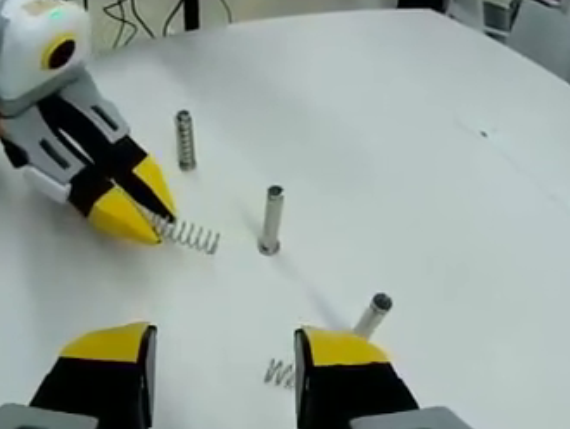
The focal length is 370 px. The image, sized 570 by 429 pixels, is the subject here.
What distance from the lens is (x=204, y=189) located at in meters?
0.318

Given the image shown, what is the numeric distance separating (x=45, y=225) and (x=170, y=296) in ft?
0.436

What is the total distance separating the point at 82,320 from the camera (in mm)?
215

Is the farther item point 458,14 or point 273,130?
point 458,14

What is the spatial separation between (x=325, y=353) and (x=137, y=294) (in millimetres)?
181

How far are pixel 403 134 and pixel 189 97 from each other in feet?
0.883

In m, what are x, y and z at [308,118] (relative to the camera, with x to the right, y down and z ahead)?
(0.029, -0.111, 0.417)

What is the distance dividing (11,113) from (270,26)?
0.580 m

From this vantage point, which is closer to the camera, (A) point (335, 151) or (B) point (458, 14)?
(A) point (335, 151)

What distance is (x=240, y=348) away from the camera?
222 mm

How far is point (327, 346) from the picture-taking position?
99mm

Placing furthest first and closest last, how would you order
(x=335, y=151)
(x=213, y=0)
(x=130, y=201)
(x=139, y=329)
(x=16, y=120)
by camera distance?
1. (x=213, y=0)
2. (x=335, y=151)
3. (x=130, y=201)
4. (x=16, y=120)
5. (x=139, y=329)

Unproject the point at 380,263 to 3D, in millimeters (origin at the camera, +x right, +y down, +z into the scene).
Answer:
(77, 40, 282)

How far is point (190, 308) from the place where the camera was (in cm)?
23.6

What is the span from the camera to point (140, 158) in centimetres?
23.7

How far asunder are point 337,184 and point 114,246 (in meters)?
0.206

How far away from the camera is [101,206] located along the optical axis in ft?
0.673

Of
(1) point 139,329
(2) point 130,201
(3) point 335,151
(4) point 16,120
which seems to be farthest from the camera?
(3) point 335,151

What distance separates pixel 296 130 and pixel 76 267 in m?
0.266

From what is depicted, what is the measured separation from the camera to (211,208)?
0.304 m

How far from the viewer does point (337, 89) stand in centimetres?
48.0

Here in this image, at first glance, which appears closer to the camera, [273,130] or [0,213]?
[0,213]

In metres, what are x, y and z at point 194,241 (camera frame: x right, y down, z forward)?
(-0.069, 0.021, 0.277)
